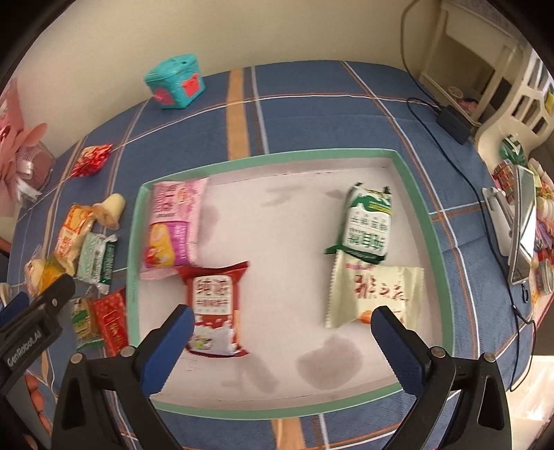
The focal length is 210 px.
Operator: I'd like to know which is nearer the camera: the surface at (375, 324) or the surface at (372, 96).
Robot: the surface at (375, 324)
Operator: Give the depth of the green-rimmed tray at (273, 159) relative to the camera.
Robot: 7.9 in
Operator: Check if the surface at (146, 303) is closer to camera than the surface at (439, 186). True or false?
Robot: true
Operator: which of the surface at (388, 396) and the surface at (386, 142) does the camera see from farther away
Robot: the surface at (386, 142)
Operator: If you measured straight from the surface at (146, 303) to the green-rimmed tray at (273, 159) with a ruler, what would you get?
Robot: 7.6 in
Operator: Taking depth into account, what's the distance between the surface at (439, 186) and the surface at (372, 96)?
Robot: 7.5 in
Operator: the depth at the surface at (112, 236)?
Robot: 7.6 in
